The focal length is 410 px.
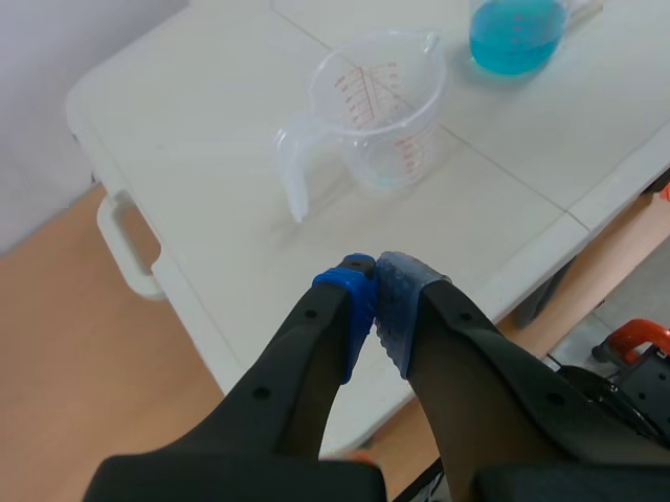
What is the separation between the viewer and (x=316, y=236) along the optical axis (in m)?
0.33

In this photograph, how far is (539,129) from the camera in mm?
331

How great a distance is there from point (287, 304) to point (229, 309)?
45mm

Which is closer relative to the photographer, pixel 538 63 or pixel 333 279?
pixel 333 279

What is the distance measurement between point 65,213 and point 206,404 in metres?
0.47

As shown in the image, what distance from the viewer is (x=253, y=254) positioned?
0.33m

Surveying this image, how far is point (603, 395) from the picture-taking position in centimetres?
39.9

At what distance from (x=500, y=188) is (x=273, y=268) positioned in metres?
0.19

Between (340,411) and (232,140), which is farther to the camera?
(232,140)

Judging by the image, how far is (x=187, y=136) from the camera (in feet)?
1.37

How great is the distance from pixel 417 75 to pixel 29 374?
665mm

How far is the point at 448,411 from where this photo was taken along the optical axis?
0.09 metres

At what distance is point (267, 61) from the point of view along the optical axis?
1.453ft

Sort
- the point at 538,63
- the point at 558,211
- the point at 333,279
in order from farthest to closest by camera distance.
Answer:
the point at 538,63 > the point at 558,211 > the point at 333,279

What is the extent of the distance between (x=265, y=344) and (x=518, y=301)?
0.599 feet

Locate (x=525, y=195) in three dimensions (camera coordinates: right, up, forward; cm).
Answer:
(14.0, 4.8, 30.8)

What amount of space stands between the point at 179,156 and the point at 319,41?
0.19 meters

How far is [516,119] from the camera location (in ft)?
1.11

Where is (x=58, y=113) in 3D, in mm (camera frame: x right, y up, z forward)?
(-445, 231, 645)

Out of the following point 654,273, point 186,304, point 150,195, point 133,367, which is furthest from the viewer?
point 654,273

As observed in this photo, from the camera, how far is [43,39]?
57.6cm

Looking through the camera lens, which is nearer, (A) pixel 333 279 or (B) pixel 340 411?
(A) pixel 333 279

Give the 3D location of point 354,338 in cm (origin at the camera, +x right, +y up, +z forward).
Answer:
(0.4, -2.2, 11.6)
